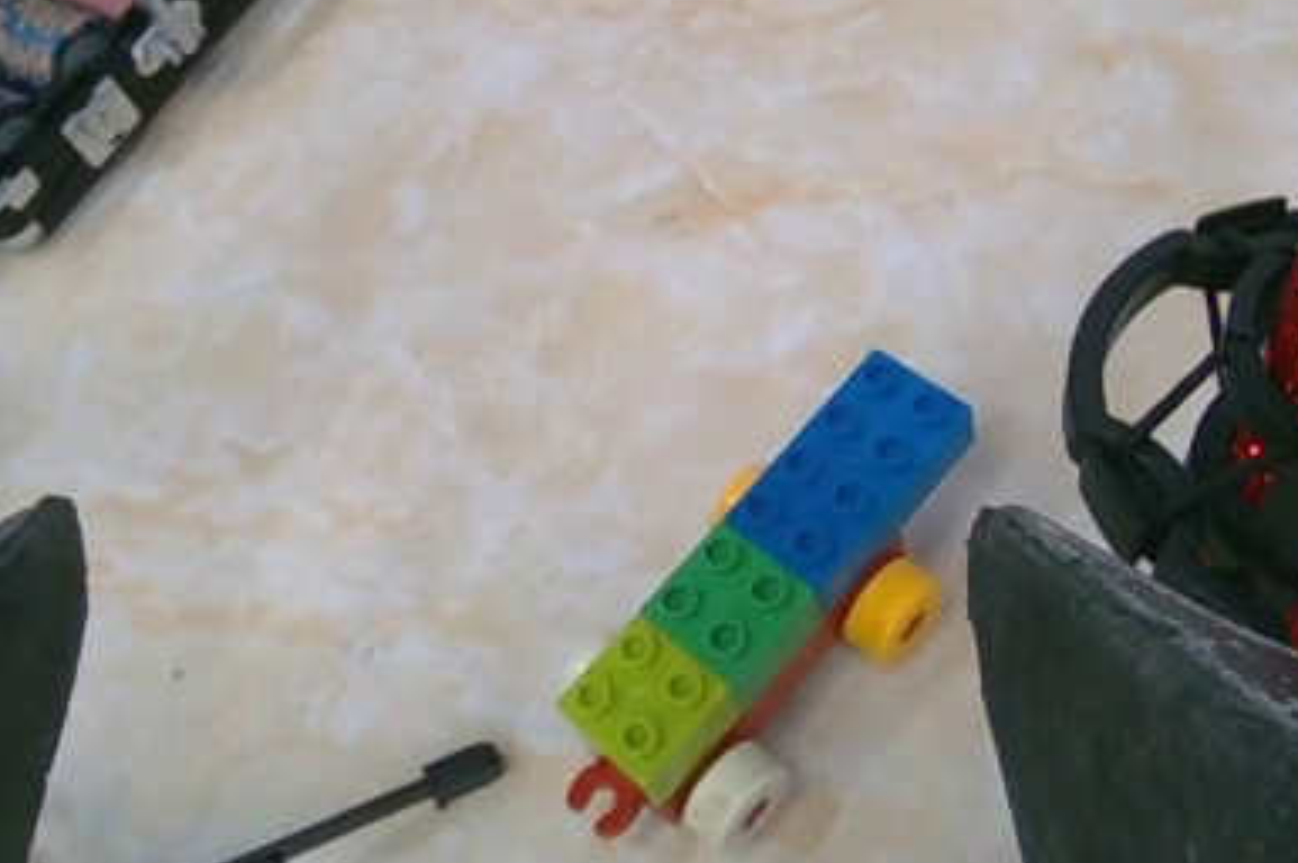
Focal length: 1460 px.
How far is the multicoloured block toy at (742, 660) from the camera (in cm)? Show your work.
Actual size ≈ 14.4 cm
Endpoints: (599, 832), (960, 400)
Apparent size = √((960 - 599)² + (832 - 400)²) = 563 px
Distance from the camera = focal length × actual size / apparent size = 1460 × 14.4 / 563 = 37.3 cm
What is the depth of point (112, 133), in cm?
56.2
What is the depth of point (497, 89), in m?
0.551
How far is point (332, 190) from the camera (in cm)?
54.5
